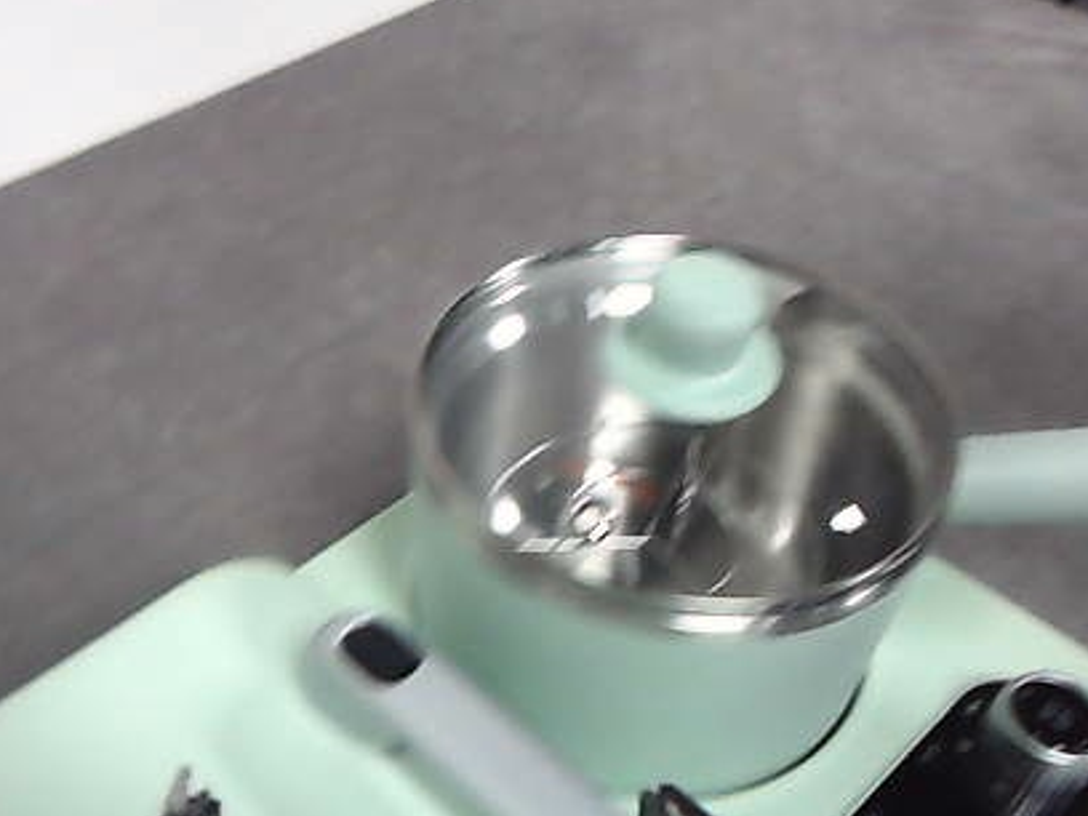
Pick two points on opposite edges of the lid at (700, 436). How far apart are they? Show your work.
Real size ≈ 15.3 cm
Endpoints: (428, 353), (941, 510)
Apparent size = √((941 − 428)² + (510 − 353)²) = 536 px
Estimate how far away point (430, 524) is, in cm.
35.1
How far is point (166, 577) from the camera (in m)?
0.498
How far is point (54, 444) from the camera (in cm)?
55.2
